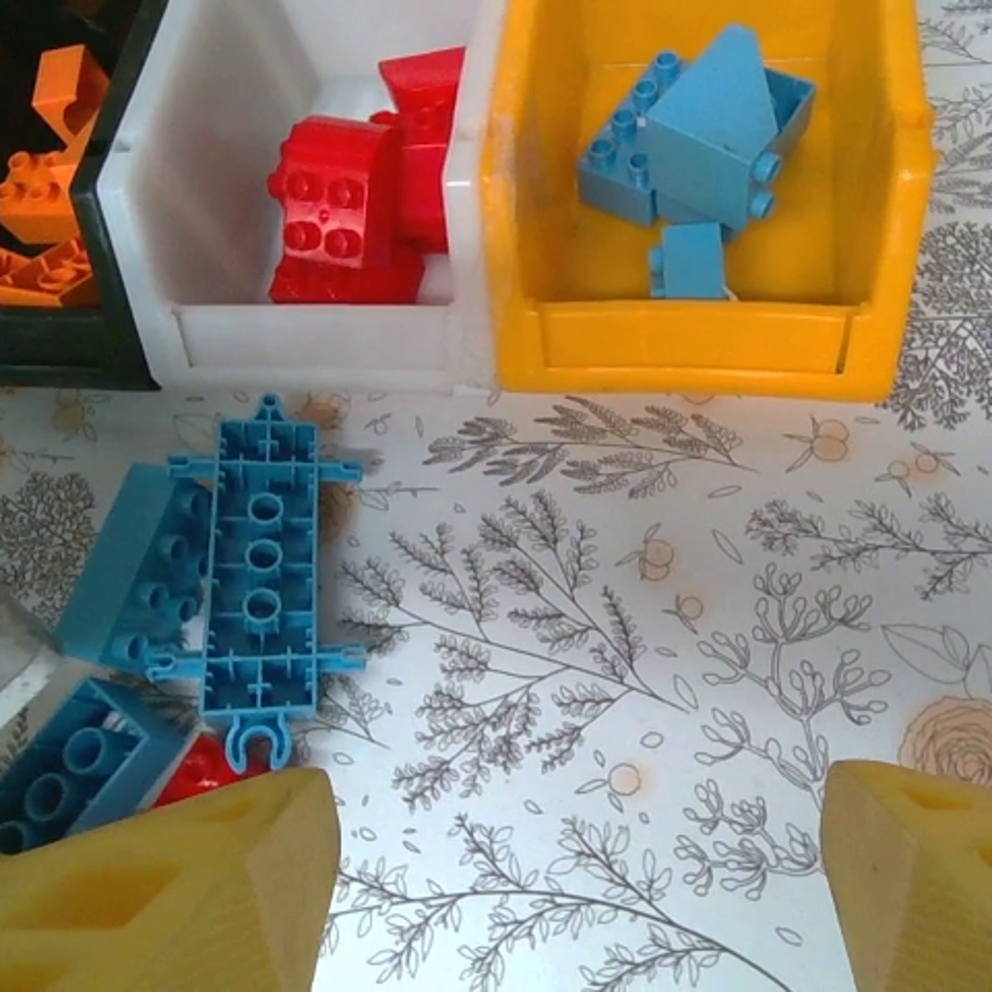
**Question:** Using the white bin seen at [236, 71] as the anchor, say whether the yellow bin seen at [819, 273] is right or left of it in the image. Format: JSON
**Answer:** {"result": "right"}

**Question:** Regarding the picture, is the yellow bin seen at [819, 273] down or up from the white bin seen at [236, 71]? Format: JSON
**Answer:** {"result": "down"}

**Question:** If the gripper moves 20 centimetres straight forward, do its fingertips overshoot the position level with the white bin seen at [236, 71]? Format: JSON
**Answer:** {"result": false}

